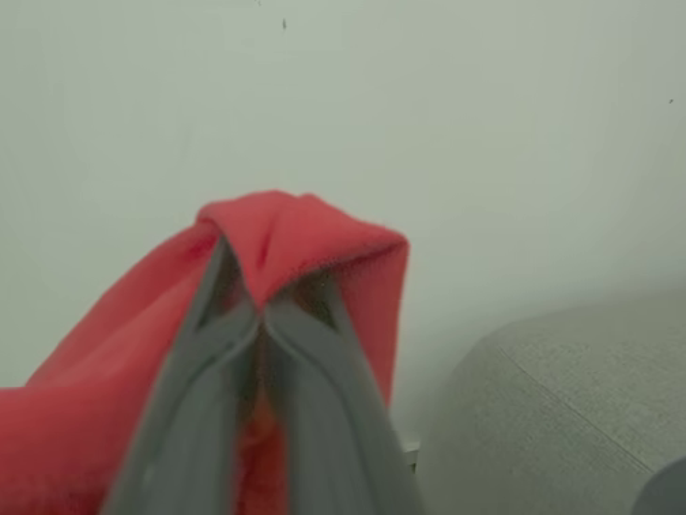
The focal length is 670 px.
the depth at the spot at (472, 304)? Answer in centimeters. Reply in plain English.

From the viewpoint of this photo, the spot at (472, 304) is 84.7 cm away.

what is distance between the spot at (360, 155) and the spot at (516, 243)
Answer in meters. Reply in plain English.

Going straight from the spot at (360, 155) to the spot at (516, 243) covers 0.266 m.

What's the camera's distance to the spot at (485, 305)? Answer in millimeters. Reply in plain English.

The estimated depth of the spot at (485, 305) from the camera is 858 mm.

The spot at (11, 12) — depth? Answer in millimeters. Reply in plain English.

The range from the camera to the spot at (11, 12) is 471 mm.

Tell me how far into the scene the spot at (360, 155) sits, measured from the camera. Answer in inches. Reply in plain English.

The z-distance from the camera to the spot at (360, 155) is 26.8 in.

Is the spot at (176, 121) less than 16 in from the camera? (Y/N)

N.

